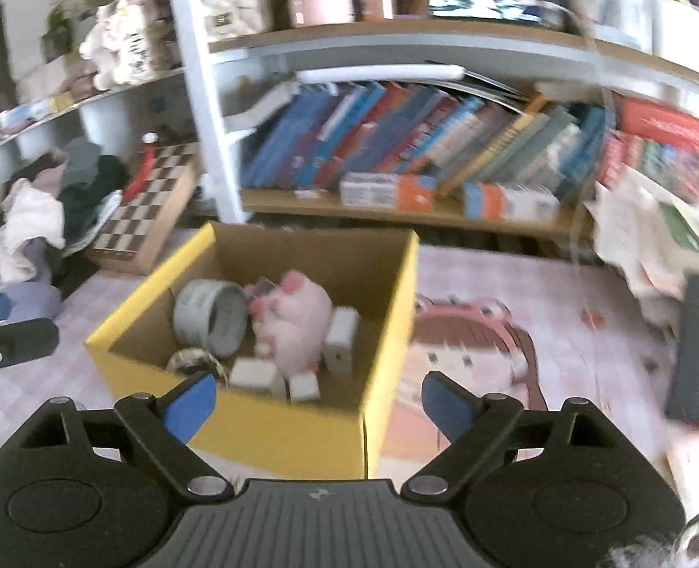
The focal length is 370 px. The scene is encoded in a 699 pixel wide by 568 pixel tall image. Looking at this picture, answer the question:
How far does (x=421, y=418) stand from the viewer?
1.052 feet

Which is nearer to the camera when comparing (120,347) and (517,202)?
(120,347)

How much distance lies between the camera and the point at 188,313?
34.9 cm

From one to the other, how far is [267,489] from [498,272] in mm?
494

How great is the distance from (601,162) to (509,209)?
190mm

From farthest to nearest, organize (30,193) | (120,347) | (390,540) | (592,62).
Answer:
(30,193)
(592,62)
(120,347)
(390,540)

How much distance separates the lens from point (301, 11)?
1.339 ft

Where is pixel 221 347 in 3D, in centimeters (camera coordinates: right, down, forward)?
(-13.7, 6.9, 38.5)

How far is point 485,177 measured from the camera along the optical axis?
22.00 inches

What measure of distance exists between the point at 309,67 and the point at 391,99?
0.27m

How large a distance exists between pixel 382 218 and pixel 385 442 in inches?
14.36

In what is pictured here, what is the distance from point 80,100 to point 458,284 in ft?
2.94

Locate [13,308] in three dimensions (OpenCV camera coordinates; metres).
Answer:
(-0.525, 0.037, 0.414)

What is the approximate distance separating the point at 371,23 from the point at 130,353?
49.1cm

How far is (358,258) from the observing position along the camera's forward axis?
38.0 centimetres

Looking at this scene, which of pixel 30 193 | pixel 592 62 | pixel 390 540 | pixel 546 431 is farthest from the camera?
pixel 30 193

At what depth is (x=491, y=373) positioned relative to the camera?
1.161 ft

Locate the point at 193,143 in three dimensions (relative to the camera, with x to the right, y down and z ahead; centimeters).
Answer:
(-29.0, -26.9, 63.3)

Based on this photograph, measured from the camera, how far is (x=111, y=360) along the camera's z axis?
245mm

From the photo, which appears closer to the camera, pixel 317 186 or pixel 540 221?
pixel 540 221

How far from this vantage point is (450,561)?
3.7cm

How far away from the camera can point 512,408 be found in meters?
0.09

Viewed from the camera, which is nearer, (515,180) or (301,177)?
(515,180)
